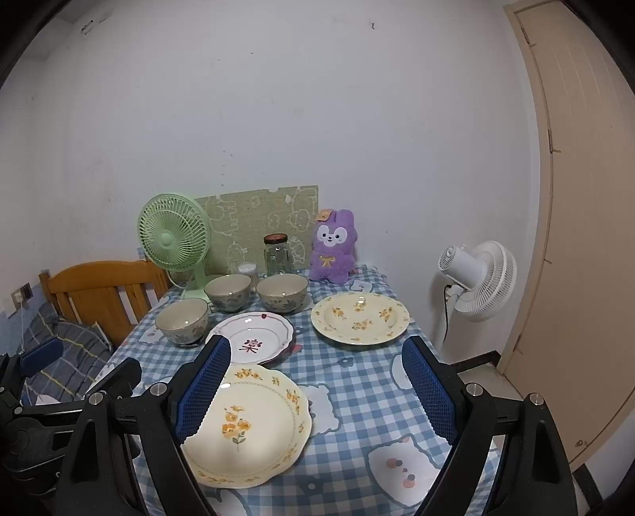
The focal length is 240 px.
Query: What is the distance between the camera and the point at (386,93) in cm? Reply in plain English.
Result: From where the picture was taken, the point at (386,93) is about 63 centimeters away.
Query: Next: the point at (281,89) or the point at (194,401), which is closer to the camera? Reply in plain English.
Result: Comparing the point at (281,89) with the point at (194,401), the nearer to the camera is the point at (194,401).
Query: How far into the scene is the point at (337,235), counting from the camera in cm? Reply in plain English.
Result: The point at (337,235) sits 71 centimeters from the camera.
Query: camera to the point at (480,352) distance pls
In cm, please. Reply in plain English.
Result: The distance from the camera to the point at (480,352) is 113 centimeters.
